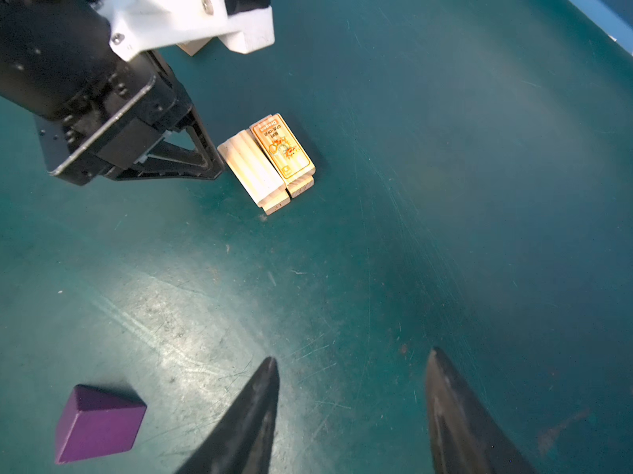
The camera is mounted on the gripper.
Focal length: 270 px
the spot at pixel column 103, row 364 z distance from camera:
236 mm
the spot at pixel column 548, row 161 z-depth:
254 mm
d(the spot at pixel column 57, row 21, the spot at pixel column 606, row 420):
427 mm
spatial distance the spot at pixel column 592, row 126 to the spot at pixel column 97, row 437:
519 mm
